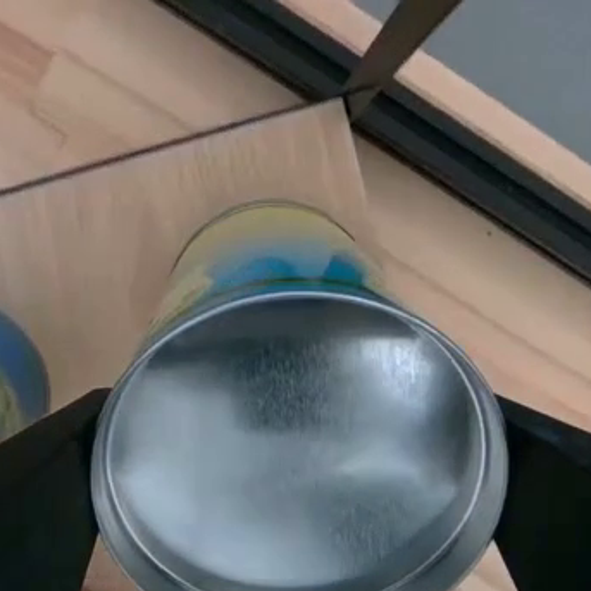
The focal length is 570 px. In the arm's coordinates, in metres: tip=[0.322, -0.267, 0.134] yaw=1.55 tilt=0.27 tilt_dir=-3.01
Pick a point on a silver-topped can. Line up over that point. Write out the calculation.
Silver-topped can: pixel (297, 452)
Where the gripper would land: (295, 410)
Error right in the image: about -0.001 m
Error up in the image: about -0.004 m
Image right, in the arm's axes = (cos(yaw), sin(yaw)) = (cos(1.55), sin(1.55)) = (0.021, 1.000)
Image up, in the arm's axes = (-sin(yaw), cos(yaw)) = (-1.000, 0.021)
Move = error right * image right + error up * image up = -0.001 * (0.021, 1.000) + (-0.004) * (-1.000, 0.021) = (0.004, -0.001) m
Target = tip + move = (0.322, -0.267) + (0.004, -0.001) = (0.326, -0.268) m
Length of the move = sqrt(0.004^2 + (-0.001)^2) = 0.004 m
Already lined up (within 0.02 m)? 0.004 < 0.02, so yes
